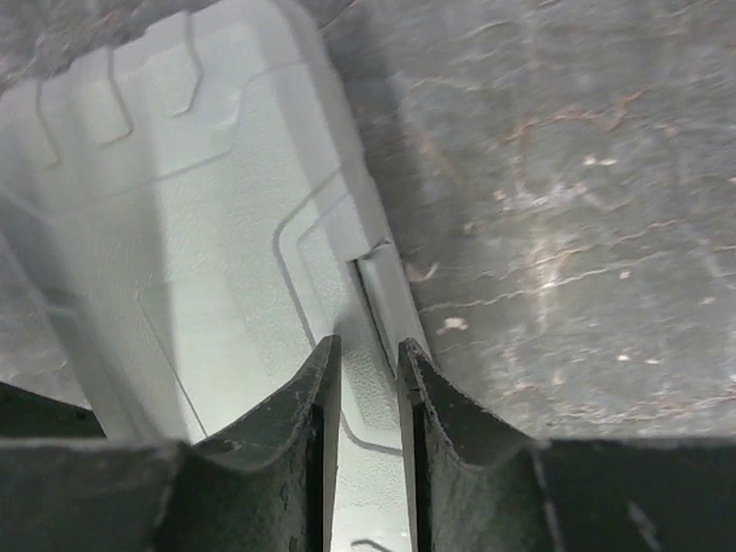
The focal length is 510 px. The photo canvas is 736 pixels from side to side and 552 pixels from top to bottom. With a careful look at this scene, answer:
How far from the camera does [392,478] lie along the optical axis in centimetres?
16.4

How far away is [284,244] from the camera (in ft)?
0.48

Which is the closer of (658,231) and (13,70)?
(658,231)

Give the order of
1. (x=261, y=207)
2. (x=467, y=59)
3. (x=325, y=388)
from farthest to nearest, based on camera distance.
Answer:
(x=467, y=59) → (x=261, y=207) → (x=325, y=388)

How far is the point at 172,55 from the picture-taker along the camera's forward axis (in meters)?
0.14

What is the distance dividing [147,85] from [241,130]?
2.9 centimetres

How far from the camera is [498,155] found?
0.17 metres

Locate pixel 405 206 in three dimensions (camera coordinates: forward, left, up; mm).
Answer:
(186, -14, 25)

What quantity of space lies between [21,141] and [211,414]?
10.3 cm

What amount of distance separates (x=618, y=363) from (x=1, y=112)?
8.78 inches

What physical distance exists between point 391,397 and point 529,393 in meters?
0.07

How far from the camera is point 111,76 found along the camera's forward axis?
142mm

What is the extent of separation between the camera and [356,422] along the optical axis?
0.524ft

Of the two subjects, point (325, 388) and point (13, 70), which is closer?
point (325, 388)

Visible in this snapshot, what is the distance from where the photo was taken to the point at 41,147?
15.2 centimetres

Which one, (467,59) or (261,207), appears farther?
(467,59)

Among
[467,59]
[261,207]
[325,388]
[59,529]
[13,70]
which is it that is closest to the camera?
[59,529]

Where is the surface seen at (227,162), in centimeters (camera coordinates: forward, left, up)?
(14.2, 3.9, 3.1)

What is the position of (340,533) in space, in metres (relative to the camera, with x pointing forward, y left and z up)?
(0.177, 0.010, -0.091)

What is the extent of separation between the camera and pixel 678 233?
0.17m

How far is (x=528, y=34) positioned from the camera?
0.535 ft

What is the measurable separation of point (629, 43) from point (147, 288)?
170 millimetres

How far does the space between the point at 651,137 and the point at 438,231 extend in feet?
0.25
